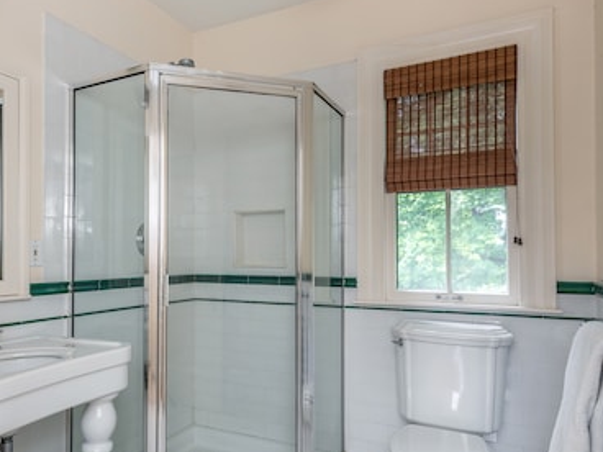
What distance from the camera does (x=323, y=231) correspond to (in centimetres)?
231

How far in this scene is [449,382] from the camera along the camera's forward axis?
6.53 ft

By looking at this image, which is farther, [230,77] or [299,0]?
[299,0]

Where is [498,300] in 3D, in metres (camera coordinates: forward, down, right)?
(2.21, 0.34, 0.87)

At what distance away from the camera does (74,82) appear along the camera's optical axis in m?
2.02

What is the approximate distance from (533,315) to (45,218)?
211cm

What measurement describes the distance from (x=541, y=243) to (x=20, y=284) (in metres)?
2.16

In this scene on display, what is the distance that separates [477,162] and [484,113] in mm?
224

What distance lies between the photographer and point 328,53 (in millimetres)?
2571

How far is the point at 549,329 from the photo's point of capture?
2.11m

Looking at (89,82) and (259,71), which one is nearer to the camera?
(89,82)

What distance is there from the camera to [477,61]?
2249 mm

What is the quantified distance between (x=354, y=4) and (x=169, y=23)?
1.04 metres

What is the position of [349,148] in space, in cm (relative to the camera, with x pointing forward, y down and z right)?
(248, -39, 23)

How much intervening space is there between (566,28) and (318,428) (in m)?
2.05

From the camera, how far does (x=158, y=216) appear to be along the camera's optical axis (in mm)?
1870

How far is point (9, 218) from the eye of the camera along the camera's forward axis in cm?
170

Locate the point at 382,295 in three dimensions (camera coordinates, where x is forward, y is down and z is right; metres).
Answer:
(2.39, 0.35, 0.39)

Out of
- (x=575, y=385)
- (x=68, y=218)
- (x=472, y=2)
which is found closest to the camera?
(x=575, y=385)

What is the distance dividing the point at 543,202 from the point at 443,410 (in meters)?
0.98

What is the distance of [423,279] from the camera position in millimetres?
2359

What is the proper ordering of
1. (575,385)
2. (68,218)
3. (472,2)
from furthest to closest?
1. (472,2)
2. (68,218)
3. (575,385)

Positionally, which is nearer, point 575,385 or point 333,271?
point 575,385
